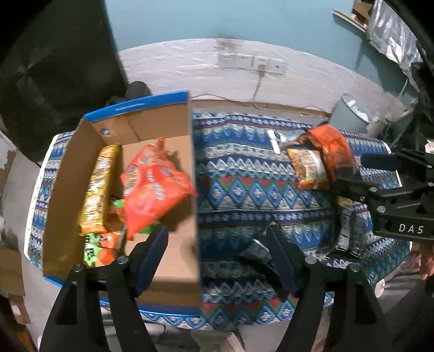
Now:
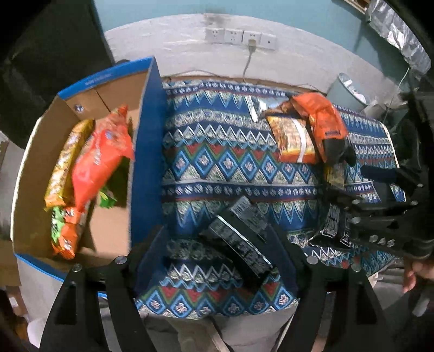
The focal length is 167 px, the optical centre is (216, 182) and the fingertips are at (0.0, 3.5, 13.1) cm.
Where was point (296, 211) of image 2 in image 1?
[313, 231]
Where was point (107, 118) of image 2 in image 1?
[149, 150]
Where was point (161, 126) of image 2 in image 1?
[194, 157]
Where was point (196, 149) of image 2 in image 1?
[230, 180]
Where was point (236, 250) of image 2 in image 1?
[271, 267]
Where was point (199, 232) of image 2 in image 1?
[238, 254]
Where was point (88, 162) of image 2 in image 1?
[146, 196]
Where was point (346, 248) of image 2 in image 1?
[356, 259]
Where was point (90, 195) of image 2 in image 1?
[144, 225]
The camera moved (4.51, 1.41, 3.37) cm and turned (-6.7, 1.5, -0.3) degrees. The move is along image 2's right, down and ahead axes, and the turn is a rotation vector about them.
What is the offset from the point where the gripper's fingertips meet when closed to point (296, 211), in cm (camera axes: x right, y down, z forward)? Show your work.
Same point in image 1: (313, 231)
Lens distortion: too large to triangulate
Estimated depth ~ 24.0 cm
Right of the camera ~ 12.7 cm
Down from the camera ~ 4.6 cm
Offset = (right, down, depth) - fingertips = (12.7, 4.6, 24.0) - (0.0, 3.5, 13.1) = (12.7, 1.1, 10.9) cm
Between the fingers? no
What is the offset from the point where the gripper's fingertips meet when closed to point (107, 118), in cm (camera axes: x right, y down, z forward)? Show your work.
Same point in image 1: (149, 150)
Lens distortion: too large to triangulate
Estimated depth ~ 16.6 cm
Right of the camera ~ -13.7 cm
Down from the camera ~ -8.1 cm
Offset = (right, down, depth) - fingertips = (-13.7, -8.1, 16.6) - (0.0, 3.5, 13.1) = (-13.7, -11.6, 3.5) cm
Between the fingers? no
